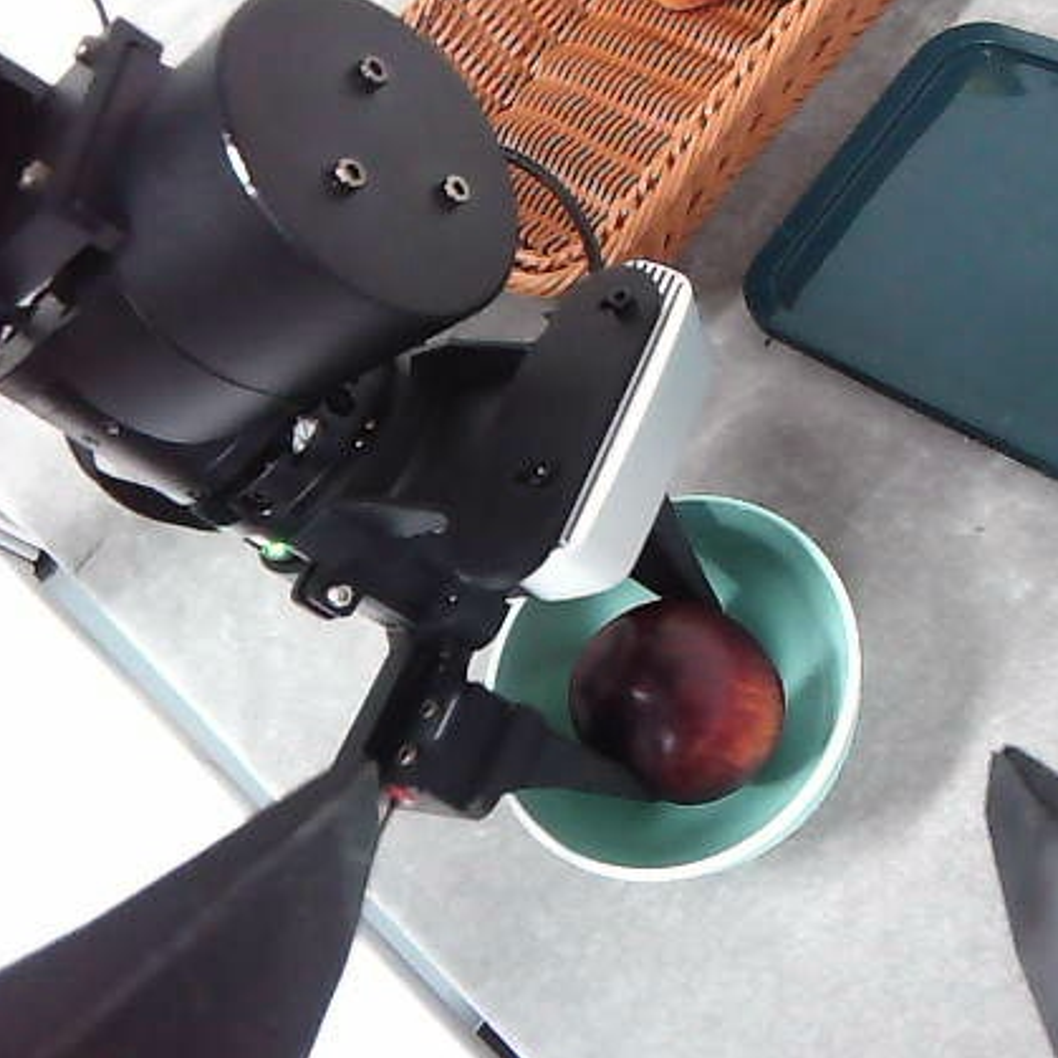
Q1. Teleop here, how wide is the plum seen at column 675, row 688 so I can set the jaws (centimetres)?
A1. A gripper closing on the plum seen at column 675, row 688 needs an opening of about 6cm.

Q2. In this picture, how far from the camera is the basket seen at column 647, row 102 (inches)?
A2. Looking through the camera, the basket seen at column 647, row 102 is about 20in away.

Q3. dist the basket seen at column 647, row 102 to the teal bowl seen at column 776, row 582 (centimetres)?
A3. The direct distance between the basket seen at column 647, row 102 and the teal bowl seen at column 776, row 582 works out to 28cm.

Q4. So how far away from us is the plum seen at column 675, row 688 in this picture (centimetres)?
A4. The depth of the plum seen at column 675, row 688 is 30cm.

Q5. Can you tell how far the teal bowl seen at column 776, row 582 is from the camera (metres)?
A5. Along the camera's viewing axis, the teal bowl seen at column 776, row 582 is 0.34m out.

